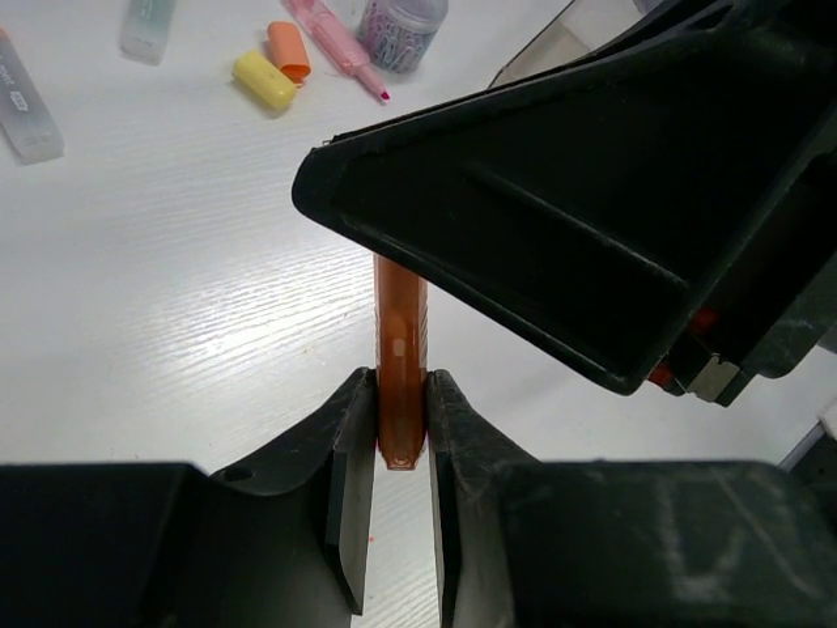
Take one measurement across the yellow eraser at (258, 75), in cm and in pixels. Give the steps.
True size ~ 4.3 cm
Endpoints: (239, 58), (289, 102)
Apparent size = sqrt((289 - 239)**2 + (102 - 58)**2) = 67 px
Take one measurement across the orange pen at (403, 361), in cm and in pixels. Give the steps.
True size ~ 1.2 cm
Endpoints: (378, 362), (425, 361)
Apparent size = sqrt((425 - 378)**2 + (362 - 361)**2) = 47 px
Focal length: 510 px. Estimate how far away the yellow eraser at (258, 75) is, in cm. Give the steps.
Depth = focal length * true size / apparent size = 510 * 4.3 / 67 = 32.7 cm
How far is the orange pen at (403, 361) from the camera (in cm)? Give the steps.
Depth = focal length * true size / apparent size = 510 * 1.2 / 47 = 13.0 cm
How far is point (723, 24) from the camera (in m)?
0.08
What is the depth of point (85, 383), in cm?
25.7
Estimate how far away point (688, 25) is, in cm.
8.5
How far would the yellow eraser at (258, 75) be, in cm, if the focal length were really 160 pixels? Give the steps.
Depth = focal length * true size / apparent size = 160 * 4.3 / 67 = 10.3 cm
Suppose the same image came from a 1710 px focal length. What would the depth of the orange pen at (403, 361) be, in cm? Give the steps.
Depth = focal length * true size / apparent size = 1710 * 1.2 / 47 = 43.7 cm
